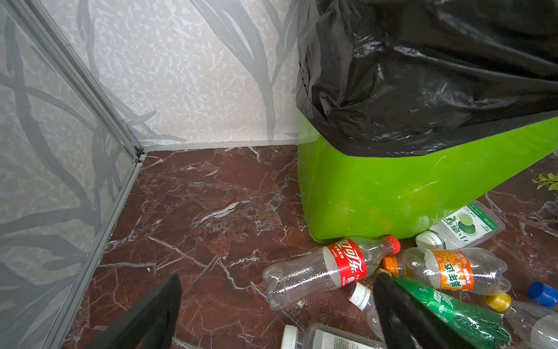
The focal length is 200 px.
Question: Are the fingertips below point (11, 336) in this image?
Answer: No.

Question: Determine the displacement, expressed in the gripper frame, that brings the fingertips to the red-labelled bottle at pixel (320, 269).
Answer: The fingertips will meet the red-labelled bottle at pixel (320, 269) after a gripper-frame move of 0.069 meters right, 0.176 meters down and 0.150 meters forward.

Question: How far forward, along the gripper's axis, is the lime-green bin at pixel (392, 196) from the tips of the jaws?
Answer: About 0.147 meters.

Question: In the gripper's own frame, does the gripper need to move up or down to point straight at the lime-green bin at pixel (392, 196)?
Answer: To aim directly at the lime-green bin at pixel (392, 196), the end effector must shift, in its own frame, down.

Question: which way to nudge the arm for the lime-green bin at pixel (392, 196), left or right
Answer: For the lime-green bin at pixel (392, 196), it's right.

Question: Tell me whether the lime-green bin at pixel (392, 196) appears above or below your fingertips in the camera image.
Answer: In the camera image, the lime-green bin at pixel (392, 196) is above the fingertips.

